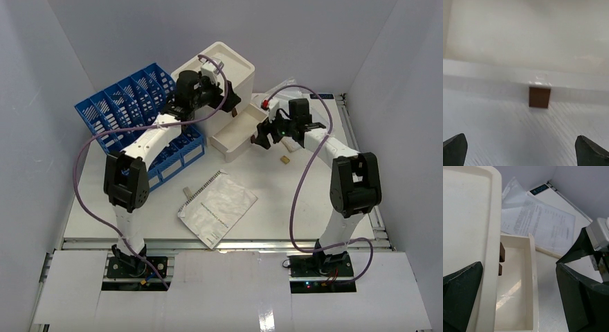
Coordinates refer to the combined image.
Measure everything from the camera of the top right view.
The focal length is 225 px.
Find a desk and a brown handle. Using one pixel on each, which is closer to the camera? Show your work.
Desk: at (490, 164), depth ~ 25.5 cm
Brown handle: at (538, 97), depth ~ 22.5 cm
Depths: 22.5 < 25.5
Closer: brown handle
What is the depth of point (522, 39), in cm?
26.6
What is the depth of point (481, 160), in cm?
25.5
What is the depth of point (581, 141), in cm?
13.8
